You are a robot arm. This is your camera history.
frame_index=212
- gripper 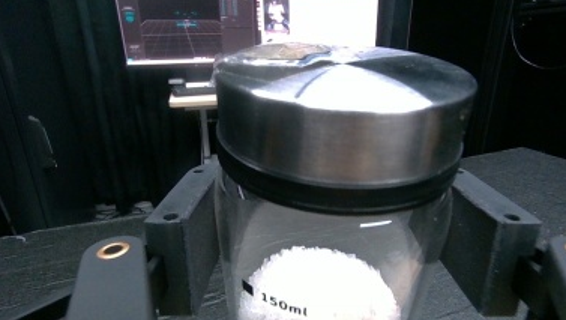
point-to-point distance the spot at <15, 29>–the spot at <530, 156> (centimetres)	181
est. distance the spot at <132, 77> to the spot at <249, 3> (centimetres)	86
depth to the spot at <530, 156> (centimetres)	35
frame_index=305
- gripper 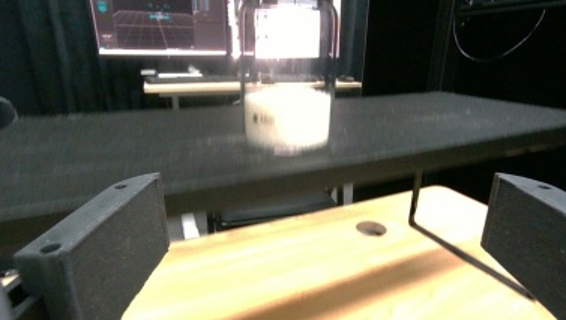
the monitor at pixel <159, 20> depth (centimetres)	193
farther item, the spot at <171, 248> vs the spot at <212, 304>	spot at <171, 248>
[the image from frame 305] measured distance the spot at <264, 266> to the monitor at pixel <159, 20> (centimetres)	197
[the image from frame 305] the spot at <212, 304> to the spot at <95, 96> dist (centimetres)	223
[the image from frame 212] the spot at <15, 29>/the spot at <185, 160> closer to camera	spot at <15, 29>
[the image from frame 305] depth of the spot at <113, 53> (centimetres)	186
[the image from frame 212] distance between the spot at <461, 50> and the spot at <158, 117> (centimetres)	181
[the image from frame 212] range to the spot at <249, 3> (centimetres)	196
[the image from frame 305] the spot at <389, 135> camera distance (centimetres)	25
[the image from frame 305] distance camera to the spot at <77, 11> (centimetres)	198
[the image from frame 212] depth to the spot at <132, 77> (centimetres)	208
